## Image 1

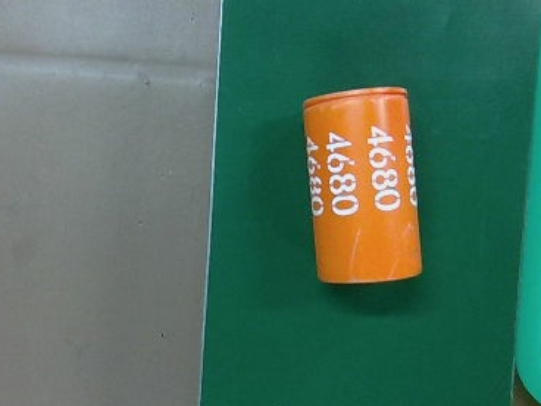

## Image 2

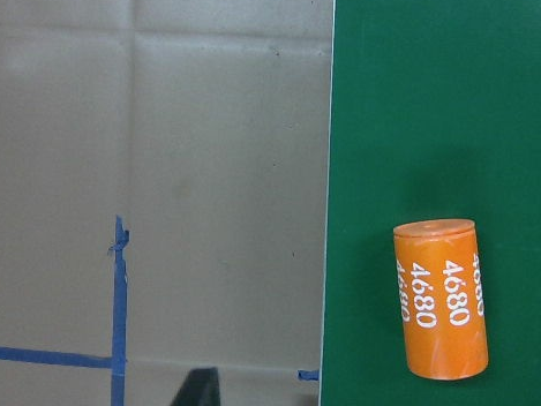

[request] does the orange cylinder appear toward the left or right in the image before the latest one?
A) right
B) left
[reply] A)
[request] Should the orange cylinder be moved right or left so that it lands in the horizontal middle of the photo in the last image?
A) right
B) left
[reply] B)
